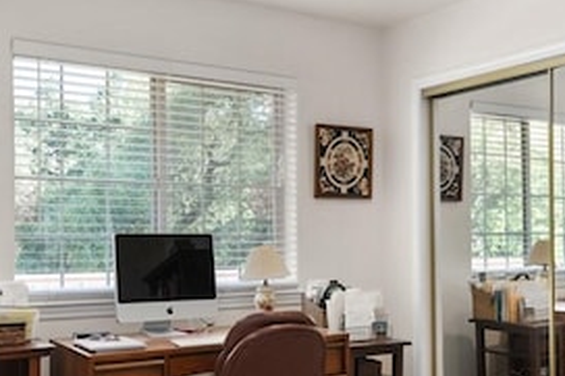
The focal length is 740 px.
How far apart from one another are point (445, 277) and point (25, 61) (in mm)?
2687

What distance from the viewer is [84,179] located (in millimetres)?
3954

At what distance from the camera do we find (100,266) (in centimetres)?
396

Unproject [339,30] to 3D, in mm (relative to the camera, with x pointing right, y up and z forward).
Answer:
(377, 1009, 4858)

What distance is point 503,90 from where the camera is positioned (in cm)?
419

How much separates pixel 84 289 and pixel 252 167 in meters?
1.22

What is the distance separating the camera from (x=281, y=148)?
4.58 meters

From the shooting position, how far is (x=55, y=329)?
3775 millimetres

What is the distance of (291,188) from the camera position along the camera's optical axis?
4564 millimetres

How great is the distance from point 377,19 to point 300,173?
1131 millimetres

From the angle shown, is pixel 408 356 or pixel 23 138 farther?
pixel 408 356

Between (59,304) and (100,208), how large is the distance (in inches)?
21.5

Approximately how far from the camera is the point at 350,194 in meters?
4.76

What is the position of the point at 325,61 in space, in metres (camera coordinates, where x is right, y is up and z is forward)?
(0.28, 0.80, 4.77)

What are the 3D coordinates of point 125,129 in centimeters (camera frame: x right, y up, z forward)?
(-84, 30, 409)

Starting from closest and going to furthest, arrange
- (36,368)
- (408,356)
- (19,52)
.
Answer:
(36,368) < (19,52) < (408,356)

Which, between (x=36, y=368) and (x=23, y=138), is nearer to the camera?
(x=36, y=368)

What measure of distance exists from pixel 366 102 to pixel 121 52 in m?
1.66

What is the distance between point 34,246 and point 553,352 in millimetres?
2756

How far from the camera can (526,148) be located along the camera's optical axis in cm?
400

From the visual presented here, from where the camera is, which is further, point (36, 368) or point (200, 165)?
point (200, 165)

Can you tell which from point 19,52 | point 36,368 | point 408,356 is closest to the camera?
point 36,368

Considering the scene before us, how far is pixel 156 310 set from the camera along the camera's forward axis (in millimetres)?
3681
